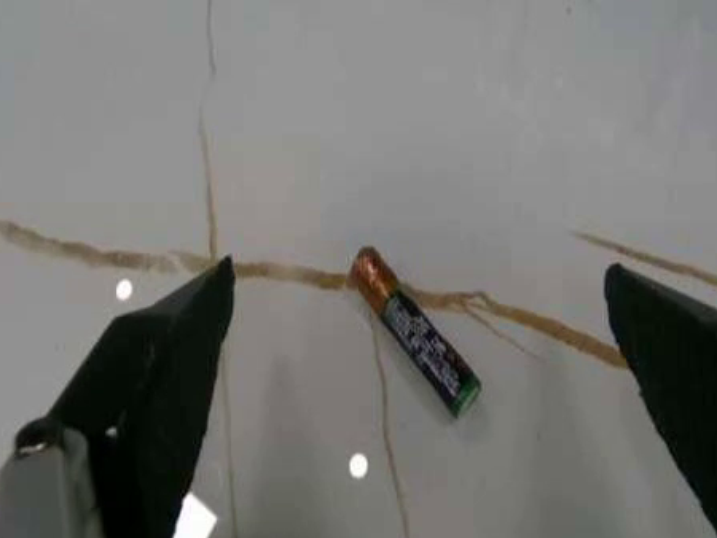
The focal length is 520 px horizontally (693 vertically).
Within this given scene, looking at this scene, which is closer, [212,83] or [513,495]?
[513,495]

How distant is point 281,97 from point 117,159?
5.5cm

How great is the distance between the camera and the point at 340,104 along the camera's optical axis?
0.572 ft

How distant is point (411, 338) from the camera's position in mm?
129

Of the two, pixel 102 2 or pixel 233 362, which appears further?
pixel 102 2

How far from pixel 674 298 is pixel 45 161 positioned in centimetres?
18.0

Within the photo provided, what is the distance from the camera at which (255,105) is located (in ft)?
0.574

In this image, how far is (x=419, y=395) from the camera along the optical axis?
4.99 inches

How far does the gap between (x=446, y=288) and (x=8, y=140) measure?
14.9 centimetres

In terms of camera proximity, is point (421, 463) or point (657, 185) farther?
point (657, 185)

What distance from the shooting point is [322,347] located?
133 millimetres

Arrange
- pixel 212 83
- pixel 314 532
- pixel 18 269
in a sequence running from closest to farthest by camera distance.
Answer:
pixel 314 532
pixel 18 269
pixel 212 83

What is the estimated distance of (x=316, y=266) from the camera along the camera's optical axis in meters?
0.145

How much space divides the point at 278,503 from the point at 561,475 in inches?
2.58

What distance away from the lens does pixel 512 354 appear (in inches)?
5.16

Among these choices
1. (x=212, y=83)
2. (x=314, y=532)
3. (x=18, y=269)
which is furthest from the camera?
(x=212, y=83)

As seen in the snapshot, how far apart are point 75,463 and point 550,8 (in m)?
0.191

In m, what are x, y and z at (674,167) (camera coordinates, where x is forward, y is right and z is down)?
(0.157, 0.099, -0.024)

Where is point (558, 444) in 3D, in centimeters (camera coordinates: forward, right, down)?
(12.0, 4.8, 3.1)

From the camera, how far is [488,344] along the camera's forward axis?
13.3 cm

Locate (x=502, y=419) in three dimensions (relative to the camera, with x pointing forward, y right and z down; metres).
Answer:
(0.123, 0.035, 0.027)

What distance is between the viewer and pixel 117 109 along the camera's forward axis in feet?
0.580
